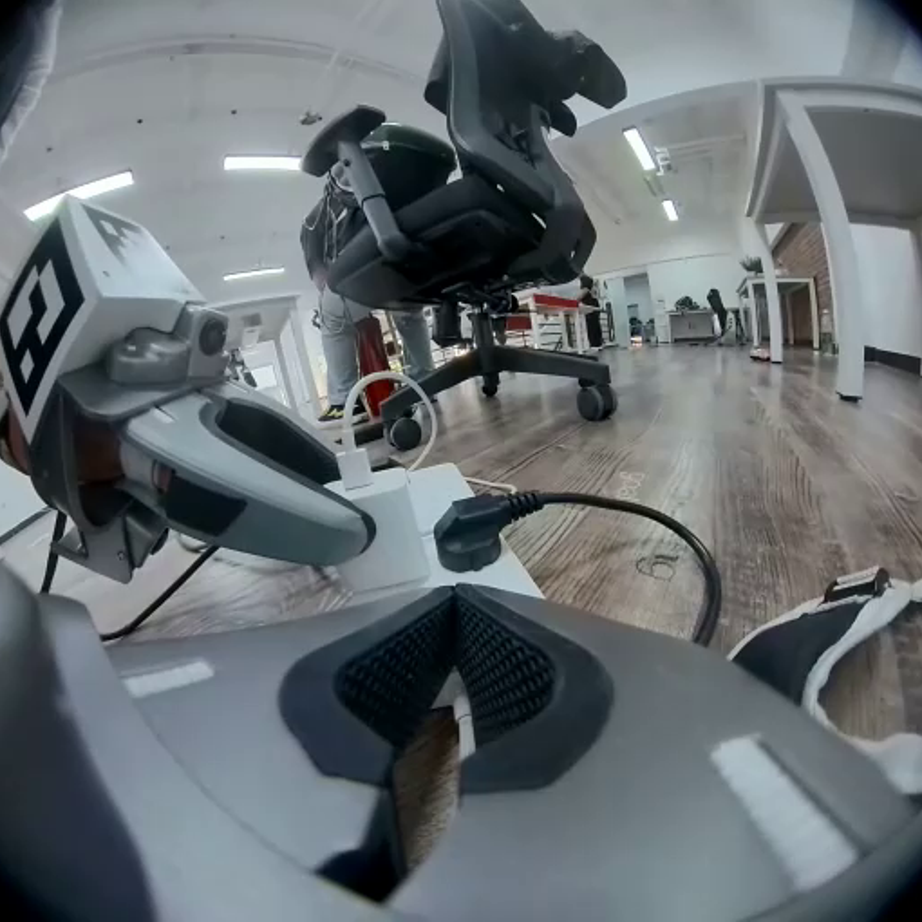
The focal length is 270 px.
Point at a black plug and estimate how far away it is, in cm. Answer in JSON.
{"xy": [467, 534], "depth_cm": 13.2}
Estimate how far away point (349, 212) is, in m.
0.55
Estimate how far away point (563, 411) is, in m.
0.56
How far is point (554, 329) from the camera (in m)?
3.64
